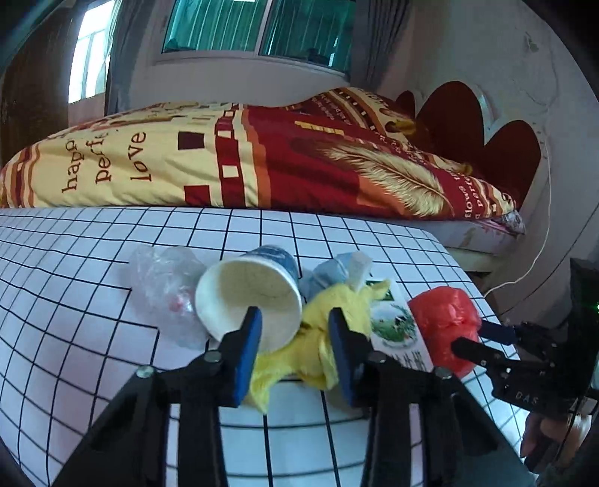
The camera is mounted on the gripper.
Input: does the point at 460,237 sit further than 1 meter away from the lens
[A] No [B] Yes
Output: A
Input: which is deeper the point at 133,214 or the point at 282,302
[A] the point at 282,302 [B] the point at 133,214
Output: B
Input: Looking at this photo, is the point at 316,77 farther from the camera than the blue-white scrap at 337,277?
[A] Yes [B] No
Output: A
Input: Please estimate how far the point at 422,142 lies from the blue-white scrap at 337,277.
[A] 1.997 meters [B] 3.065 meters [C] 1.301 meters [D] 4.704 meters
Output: C
